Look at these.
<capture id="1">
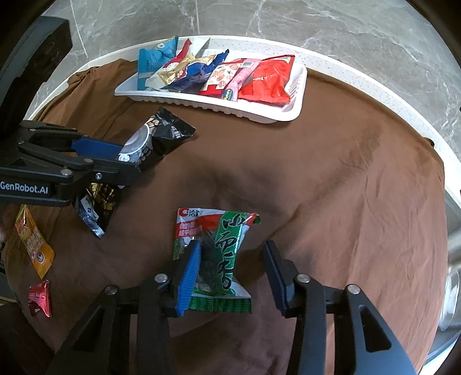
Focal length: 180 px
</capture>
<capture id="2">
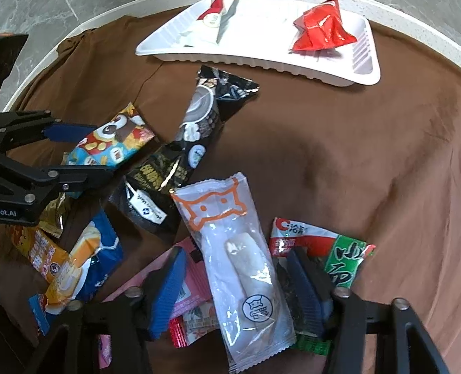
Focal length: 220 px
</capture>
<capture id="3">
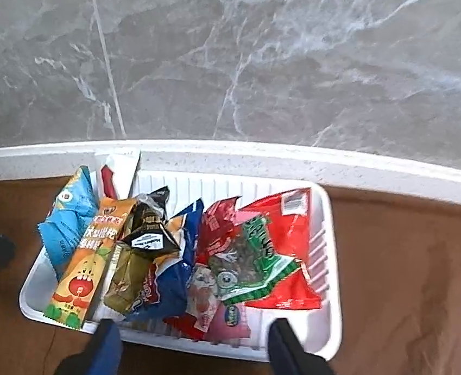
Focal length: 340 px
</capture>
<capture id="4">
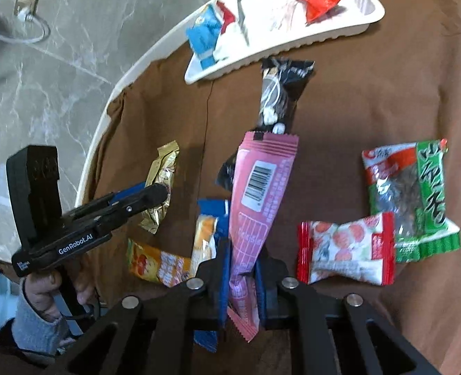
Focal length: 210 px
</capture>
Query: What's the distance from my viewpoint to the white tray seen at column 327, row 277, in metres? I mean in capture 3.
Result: Depth: 0.268 meters.
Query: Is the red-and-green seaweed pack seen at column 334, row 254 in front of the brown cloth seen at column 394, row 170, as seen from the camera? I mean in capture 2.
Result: Yes
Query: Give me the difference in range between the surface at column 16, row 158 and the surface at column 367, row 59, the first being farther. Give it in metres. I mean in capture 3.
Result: Depth difference is 0.094 meters.
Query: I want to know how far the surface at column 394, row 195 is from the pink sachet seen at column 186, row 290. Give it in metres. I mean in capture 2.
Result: About 0.157 meters.
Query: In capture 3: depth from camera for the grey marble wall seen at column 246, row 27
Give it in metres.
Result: The depth is 0.276 meters.
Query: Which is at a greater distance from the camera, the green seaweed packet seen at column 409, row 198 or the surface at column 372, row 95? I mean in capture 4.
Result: The surface at column 372, row 95 is farther.
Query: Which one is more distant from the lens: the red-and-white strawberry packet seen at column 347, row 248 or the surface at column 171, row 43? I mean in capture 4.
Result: The surface at column 171, row 43.
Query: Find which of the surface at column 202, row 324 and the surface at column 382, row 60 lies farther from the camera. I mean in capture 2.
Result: The surface at column 382, row 60 is further away.
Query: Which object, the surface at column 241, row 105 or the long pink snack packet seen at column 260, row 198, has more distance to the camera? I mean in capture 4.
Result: The surface at column 241, row 105 is farther.
